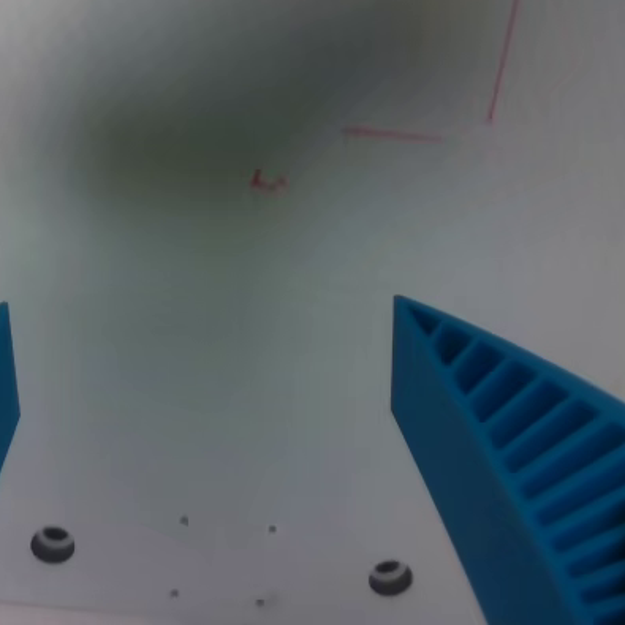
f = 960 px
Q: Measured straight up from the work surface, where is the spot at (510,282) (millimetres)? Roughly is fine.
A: Measured up from the work surface, the spot at (510,282) is at 0mm.
